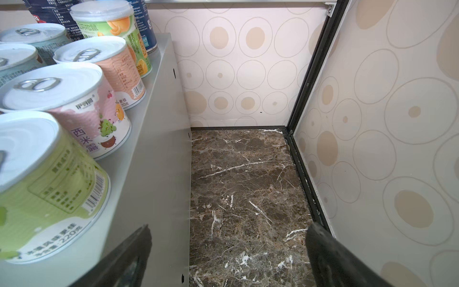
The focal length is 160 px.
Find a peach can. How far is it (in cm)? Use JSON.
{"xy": [106, 51], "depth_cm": 18.5}
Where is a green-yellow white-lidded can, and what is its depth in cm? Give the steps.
Pixel: (55, 184)
Opposite edges: (54, 118), (54, 253)
Apparent size = 253 - 118 = 135 px
Real size ≈ 8.6 cm
Depth = focal length * real size / apparent size = 160 * 8.6 / 135 = 10.2 cm
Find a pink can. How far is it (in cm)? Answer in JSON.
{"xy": [69, 90], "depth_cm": 13.1}
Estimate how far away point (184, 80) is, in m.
0.583
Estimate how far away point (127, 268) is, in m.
0.073
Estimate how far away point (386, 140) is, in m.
0.326
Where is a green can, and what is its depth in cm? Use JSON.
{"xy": [102, 18], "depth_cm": 20.1}
